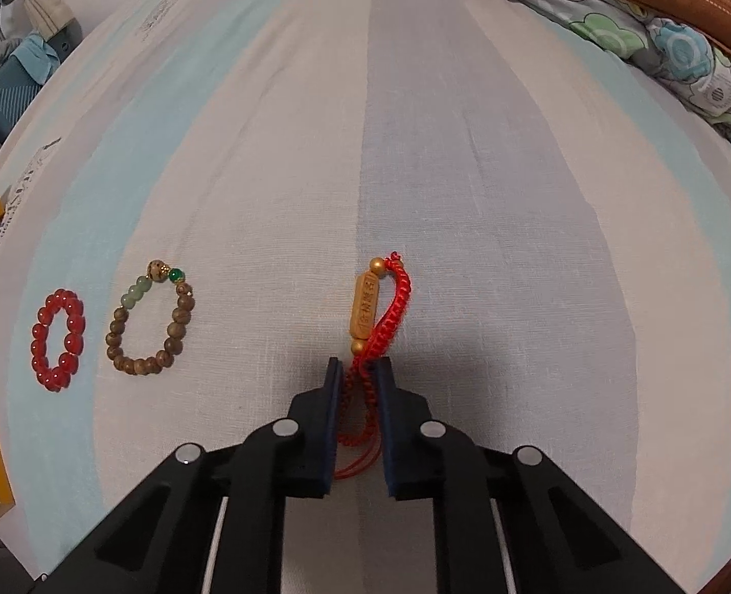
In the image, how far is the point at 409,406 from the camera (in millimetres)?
91

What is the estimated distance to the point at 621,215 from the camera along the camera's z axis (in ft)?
0.513

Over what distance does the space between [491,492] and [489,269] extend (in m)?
0.107

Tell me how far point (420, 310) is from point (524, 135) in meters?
0.158

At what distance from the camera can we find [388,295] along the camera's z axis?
0.141m

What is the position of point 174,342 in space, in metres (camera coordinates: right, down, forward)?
(-0.093, 0.022, 0.132)

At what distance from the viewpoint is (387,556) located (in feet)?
0.334

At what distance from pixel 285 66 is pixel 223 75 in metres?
0.070

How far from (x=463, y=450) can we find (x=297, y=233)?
126 mm

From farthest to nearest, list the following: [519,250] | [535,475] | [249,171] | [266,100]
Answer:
[266,100]
[249,171]
[519,250]
[535,475]

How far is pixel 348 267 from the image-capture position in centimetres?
14.7

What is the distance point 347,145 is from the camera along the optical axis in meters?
0.180

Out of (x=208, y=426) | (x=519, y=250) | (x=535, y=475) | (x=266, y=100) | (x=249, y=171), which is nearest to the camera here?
(x=535, y=475)

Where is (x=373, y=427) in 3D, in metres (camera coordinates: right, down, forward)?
(0.003, 0.053, 0.120)

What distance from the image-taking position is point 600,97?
220mm

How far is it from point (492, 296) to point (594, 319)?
6.2 centimetres

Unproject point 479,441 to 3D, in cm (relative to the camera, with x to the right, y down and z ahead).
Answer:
(4.8, 6.2, 11.8)

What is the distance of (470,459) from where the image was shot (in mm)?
66

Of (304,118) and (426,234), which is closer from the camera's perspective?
(426,234)

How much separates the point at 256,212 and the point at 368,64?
0.613 ft

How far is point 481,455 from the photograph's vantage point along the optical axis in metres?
0.068

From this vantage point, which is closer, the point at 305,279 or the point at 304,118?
the point at 305,279

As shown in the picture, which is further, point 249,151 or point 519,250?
point 249,151
